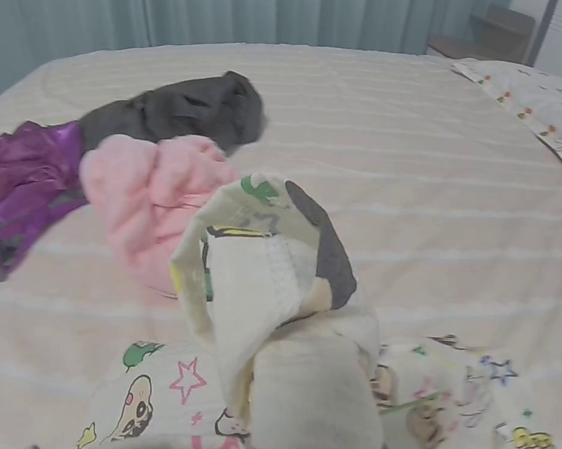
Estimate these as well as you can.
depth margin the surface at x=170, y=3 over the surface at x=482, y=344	35.4 in
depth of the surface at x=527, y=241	13.4 in
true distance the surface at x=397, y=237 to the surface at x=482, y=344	6.0 in
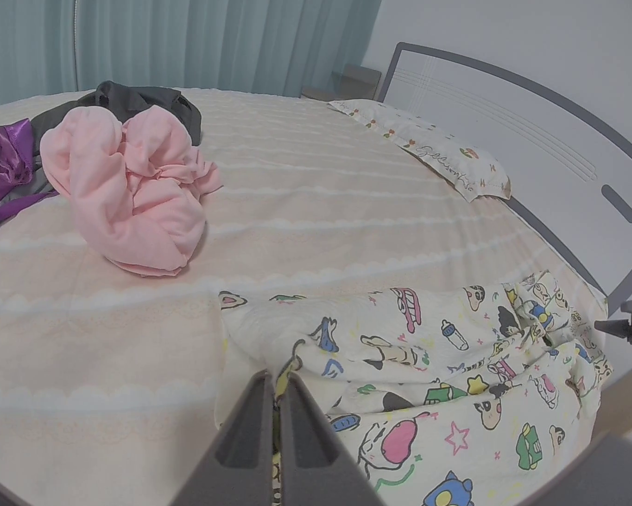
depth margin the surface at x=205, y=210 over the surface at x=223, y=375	4.6 in
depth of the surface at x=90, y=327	4.7 in
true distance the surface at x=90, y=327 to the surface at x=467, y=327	12.8 in
